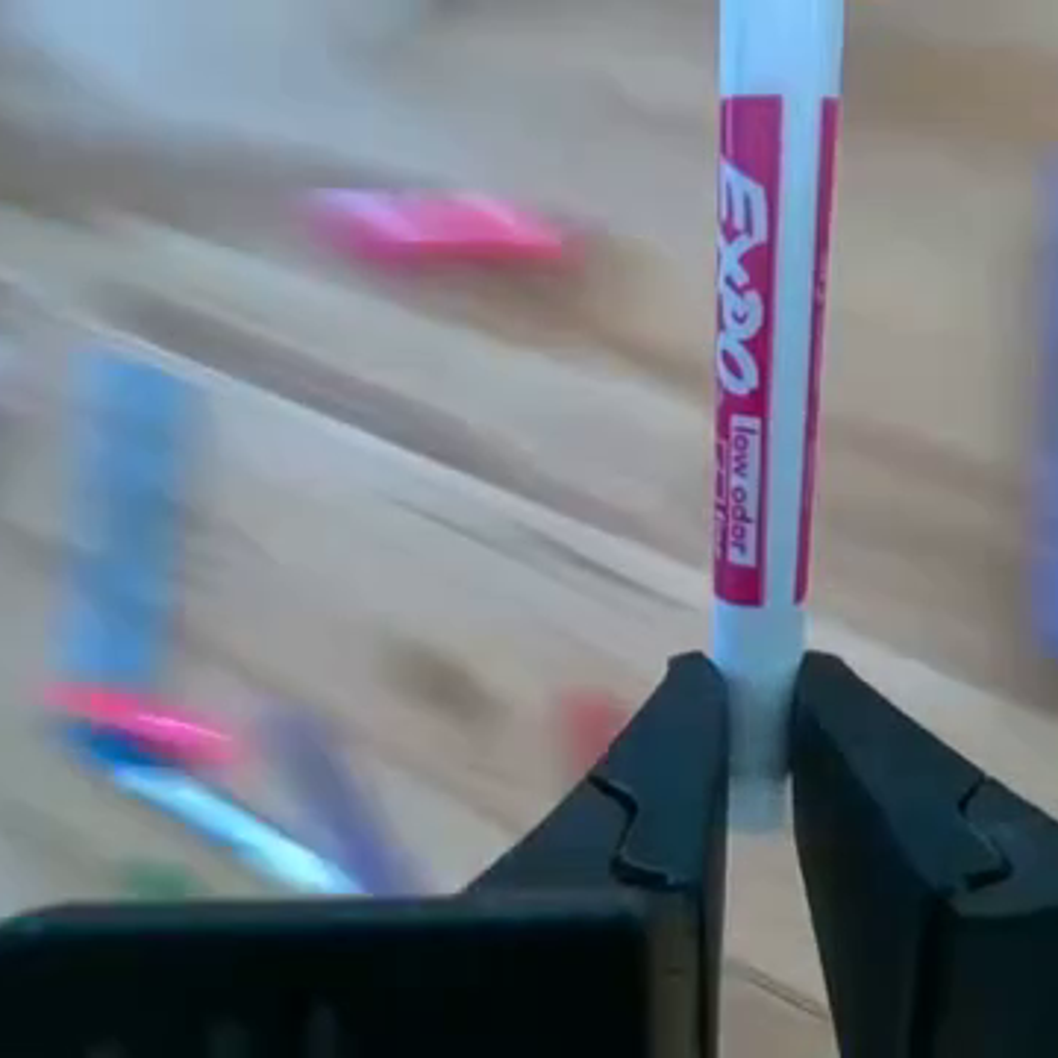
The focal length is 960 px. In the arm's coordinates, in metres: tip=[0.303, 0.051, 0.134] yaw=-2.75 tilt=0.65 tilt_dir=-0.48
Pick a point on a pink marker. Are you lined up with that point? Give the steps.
Pink marker: pixel (756, 504)
Spot straight below the gripper: (971, 668)
Error right in the picture ≈ 0.007 m (measured parallel to the ground, though from here the point appears left of the landing spot)
Error up in the picture ≈ 0.019 m
Picture right, in the arm's axes = (cos(yaw), sin(yaw)) = (cos(-2.75), sin(-2.75)) = (-0.924, -0.382)
Picture up, in the arm's axes = (-sin(yaw), cos(yaw)) = (0.382, -0.924)
Move = error right · picture right + error up · picture up = 0.007 · (-0.924, -0.382) + 0.019 · (0.382, -0.924) = (0.001, -0.020) m
Goal = tip + move = (0.303, 0.051) + (0.001, -0.020) = (0.304, 0.031) m
Distance to move = √(0.001² + (-0.020)²) = 0.02002 m
Lined up (within 0.02 m)? 0.02002 ≥ 0.02, so no
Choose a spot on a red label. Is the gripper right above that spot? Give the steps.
Red label: pixel (750, 113)
Spot straight below the gripper: (971, 668)
Error right in the picture ≈ 0.012 m (measured parallel to the ground, though from here the point appears left of the landing spot)
Error up in the picture ≈ 0.049 m
Picture right, in the arm's axes = (cos(yaw), sin(yaw)) = (cos(-2.75), sin(-2.75)) = (-0.924, -0.382)
Picture up, in the arm's axes = (-sin(yaw), cos(yaw)) = (0.382, -0.924)
Move = error right · picture right + error up · picture up = 0.012 · (-0.924, -0.382) + 0.049 · (0.382, -0.924) = (0.008, -0.050) m
Goal = tip + move = (0.303, 0.051) + (0.008, -0.050) = (0.311, 0.001) m
Distance to move = √(0.008² + (-0.050)²) = 0.051 m
Lined up (within 0.02 m)? 0.051 ≥ 0.02, so no
